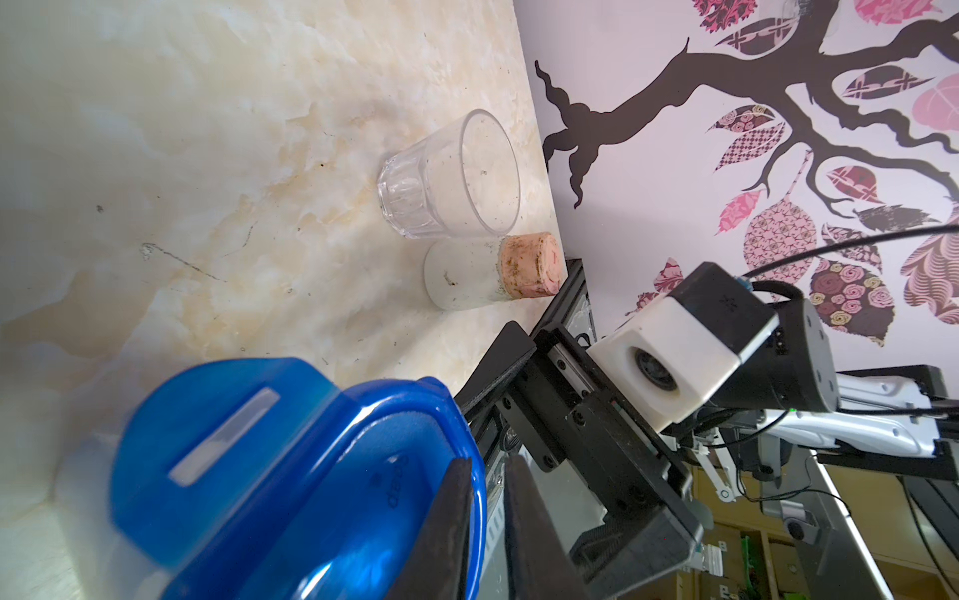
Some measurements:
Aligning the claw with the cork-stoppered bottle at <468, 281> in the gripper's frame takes 13 mm left and 35 mm down.
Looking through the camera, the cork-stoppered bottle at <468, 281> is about 282 mm away.
